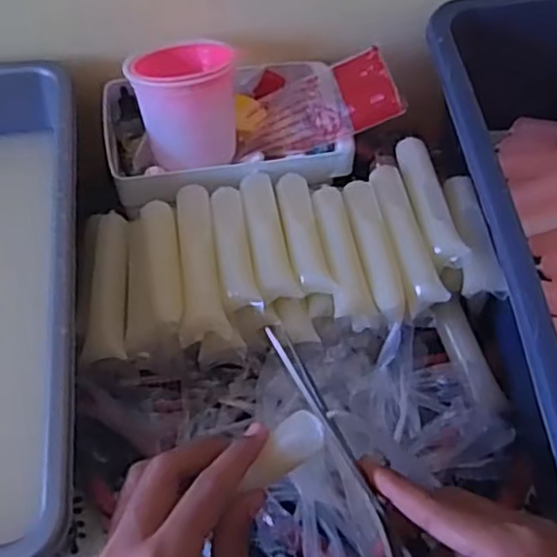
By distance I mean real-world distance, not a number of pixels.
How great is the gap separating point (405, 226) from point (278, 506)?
0.724 ft

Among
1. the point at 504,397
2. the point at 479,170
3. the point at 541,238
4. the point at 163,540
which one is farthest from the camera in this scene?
the point at 541,238

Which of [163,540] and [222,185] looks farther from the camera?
[222,185]

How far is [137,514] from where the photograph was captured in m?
0.350

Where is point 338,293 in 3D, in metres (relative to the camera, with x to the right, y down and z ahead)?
(0.043, 0.010, 0.491)

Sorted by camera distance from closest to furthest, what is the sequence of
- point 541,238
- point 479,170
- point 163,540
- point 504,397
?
1. point 163,540
2. point 479,170
3. point 504,397
4. point 541,238

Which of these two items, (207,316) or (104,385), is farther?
(104,385)

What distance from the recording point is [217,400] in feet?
1.690

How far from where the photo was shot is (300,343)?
1.681ft

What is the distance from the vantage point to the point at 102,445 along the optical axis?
19.60 inches

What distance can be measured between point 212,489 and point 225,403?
164mm

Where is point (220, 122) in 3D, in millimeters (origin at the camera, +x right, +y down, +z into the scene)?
(-46, -124, 548)

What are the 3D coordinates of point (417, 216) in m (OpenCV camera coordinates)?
(0.107, -0.048, 0.527)

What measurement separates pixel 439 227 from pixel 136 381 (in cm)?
25.7

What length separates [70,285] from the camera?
436 millimetres

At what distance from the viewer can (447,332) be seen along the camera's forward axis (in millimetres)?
535

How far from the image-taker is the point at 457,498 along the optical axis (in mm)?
359

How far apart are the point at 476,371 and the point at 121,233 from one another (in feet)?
0.951

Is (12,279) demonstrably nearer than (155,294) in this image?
No

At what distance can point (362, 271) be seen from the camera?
1.636 ft

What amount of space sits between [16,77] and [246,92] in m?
0.188

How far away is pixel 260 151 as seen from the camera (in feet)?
1.838

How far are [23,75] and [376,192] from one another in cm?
29.1
